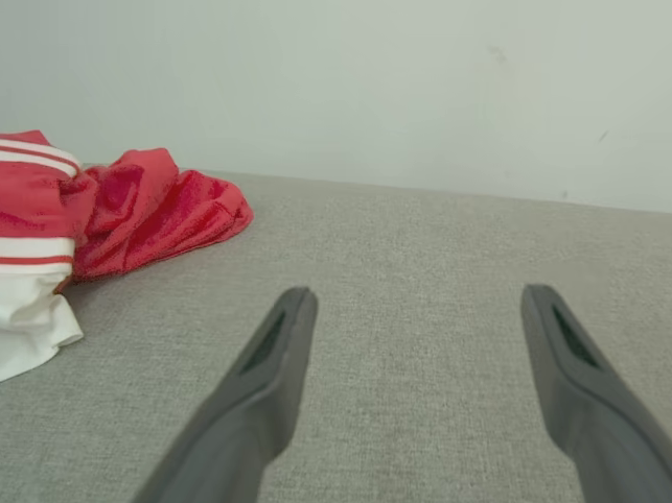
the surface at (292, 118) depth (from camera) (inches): 26.9
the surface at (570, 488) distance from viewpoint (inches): 7.6
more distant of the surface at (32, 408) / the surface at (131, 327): surface at (131, 327)
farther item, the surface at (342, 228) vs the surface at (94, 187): surface at (342, 228)
